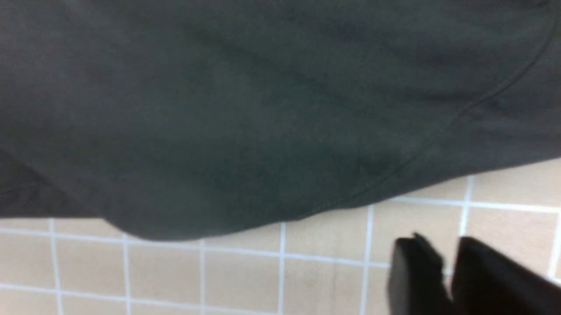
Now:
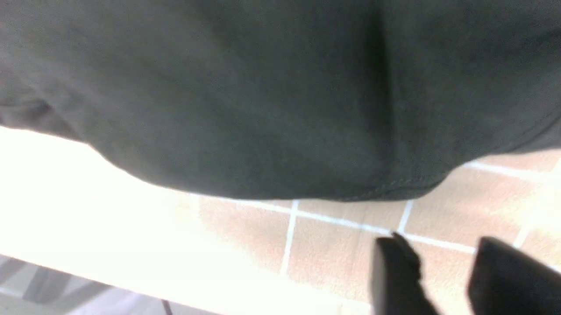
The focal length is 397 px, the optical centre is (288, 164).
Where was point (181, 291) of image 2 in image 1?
out of view
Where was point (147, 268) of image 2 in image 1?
out of view
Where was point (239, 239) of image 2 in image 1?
out of view
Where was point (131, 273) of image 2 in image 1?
out of view
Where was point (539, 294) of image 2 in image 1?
on the gripper
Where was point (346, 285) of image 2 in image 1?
out of view
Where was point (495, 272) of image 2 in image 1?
on the gripper
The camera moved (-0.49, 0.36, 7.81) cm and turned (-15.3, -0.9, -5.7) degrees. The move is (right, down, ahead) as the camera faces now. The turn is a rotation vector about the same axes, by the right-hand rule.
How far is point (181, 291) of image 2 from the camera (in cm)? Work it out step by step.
In image 1: out of view, so can't triangulate
Depth by eye ≈ 21.3 cm
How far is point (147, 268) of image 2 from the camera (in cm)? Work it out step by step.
In image 1: out of view, so can't triangulate
Depth by eye ≈ 21.1 cm
